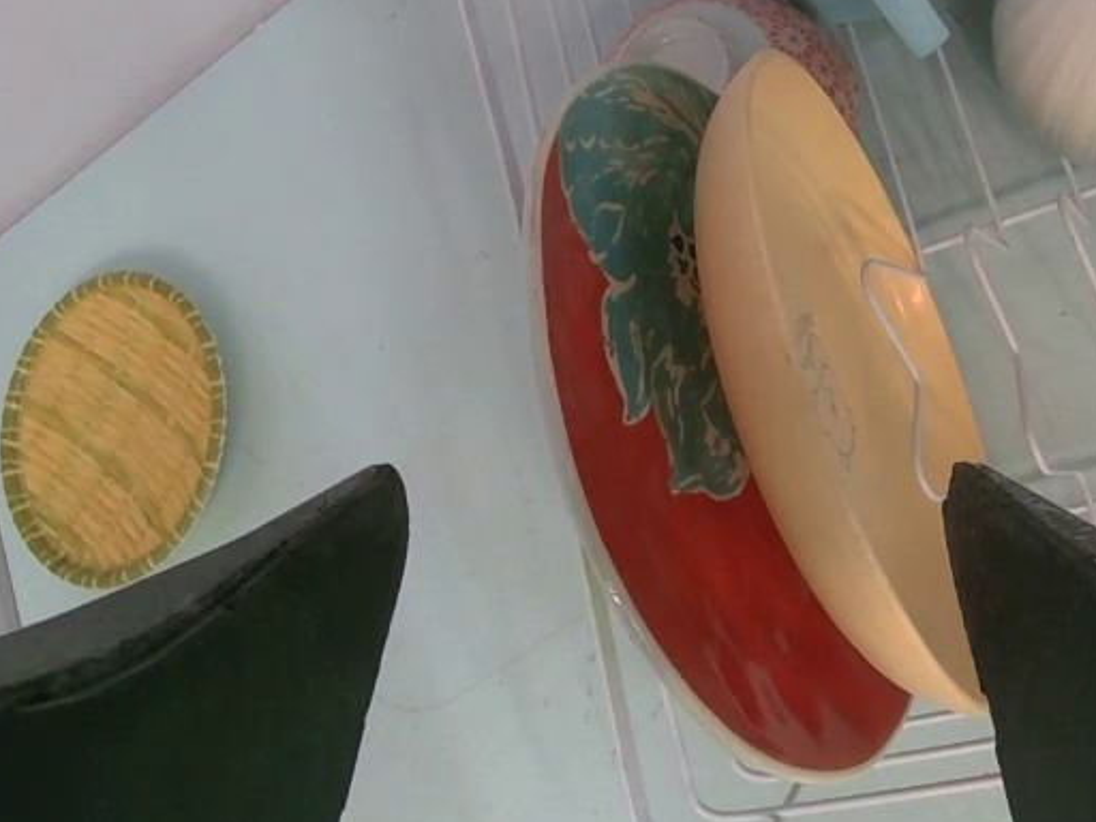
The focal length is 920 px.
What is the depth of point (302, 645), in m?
0.108
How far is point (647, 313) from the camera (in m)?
0.259
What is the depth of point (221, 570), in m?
0.098
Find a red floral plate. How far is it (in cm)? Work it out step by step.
Location: (778, 681)
Edges: (578, 91), (798, 778)
Apparent span = sqrt((798 - 578)^2 + (778 - 91)^2) = 721 px
Actual span: about 17.8 cm
Distance from the camera = focal length * actual span / apparent span = 920 * 17.8 / 721 = 22.7 cm
